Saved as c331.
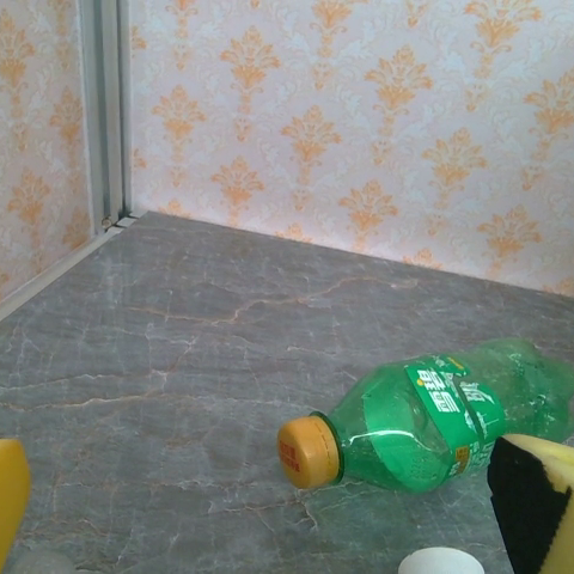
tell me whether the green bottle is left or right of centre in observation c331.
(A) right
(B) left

(A)

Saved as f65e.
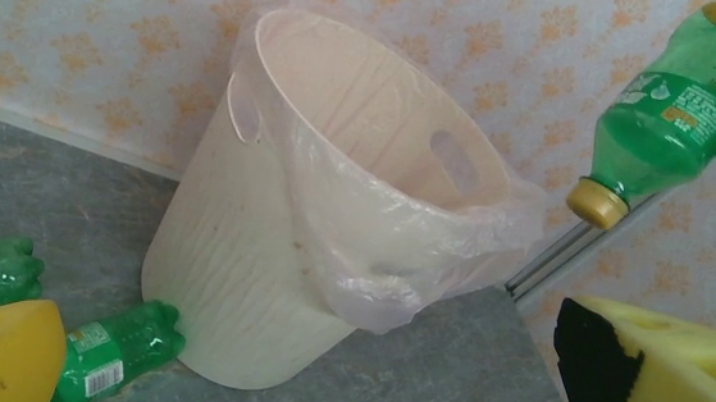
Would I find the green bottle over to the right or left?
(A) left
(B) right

(B)

